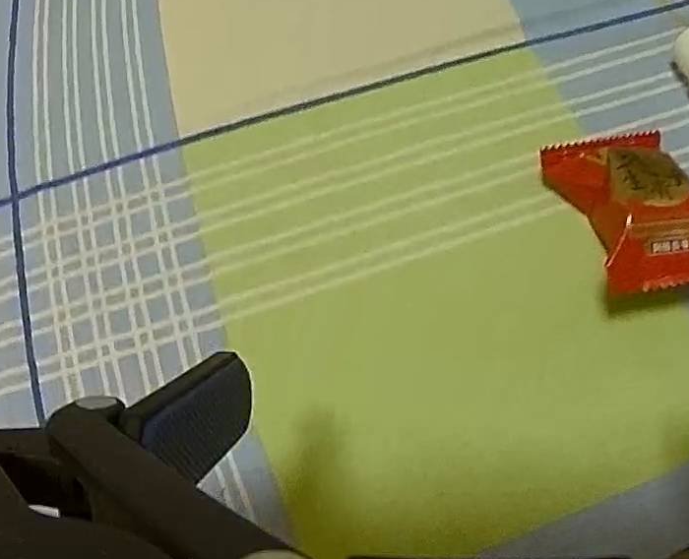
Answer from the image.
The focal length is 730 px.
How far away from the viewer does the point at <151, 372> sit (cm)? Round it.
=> 24 centimeters
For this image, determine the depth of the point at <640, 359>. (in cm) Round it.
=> 23 centimeters
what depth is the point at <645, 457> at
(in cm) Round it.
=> 21 centimeters
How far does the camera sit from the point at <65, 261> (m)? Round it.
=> 0.26 meters
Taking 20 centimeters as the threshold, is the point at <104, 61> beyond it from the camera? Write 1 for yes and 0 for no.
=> 1
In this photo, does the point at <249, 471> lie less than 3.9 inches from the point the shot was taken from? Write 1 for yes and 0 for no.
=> 0
